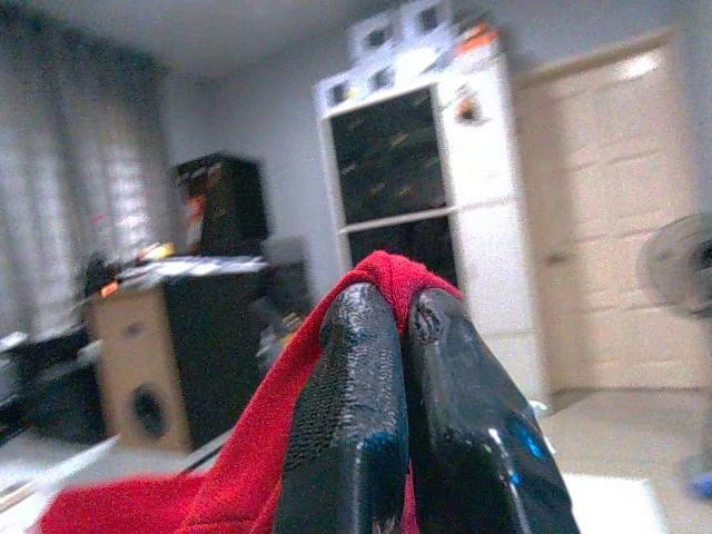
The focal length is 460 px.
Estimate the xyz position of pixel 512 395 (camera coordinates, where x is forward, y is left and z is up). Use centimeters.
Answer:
(6.3, -2.2, -1.8)

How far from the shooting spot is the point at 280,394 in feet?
0.336

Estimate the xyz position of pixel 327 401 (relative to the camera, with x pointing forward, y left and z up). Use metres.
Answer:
(0.062, 0.004, -0.019)

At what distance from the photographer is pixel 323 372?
0.222ft

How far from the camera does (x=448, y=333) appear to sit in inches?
2.86

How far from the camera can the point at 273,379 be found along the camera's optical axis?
104 mm

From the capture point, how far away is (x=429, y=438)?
61 mm

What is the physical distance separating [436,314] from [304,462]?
33 millimetres

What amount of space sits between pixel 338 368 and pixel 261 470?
0.048 meters

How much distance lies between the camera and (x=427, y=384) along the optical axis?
6.6 centimetres

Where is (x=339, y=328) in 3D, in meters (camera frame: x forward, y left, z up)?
(0.074, 0.003, -0.010)

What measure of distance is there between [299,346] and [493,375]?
0.170 feet

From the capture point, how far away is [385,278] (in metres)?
0.090

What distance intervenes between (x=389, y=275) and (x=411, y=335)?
0.016 meters

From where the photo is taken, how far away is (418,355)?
0.238ft

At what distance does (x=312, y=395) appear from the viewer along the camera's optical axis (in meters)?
0.065
